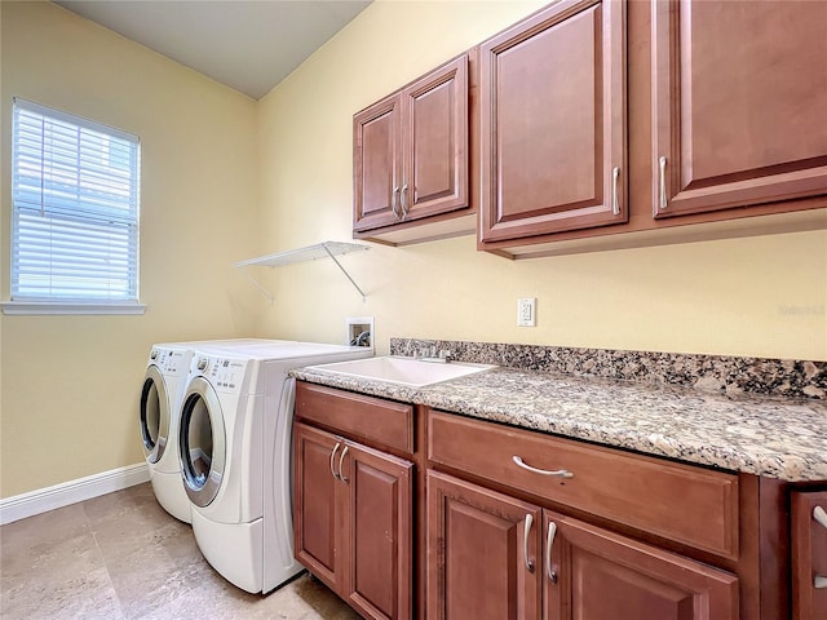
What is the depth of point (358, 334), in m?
2.180
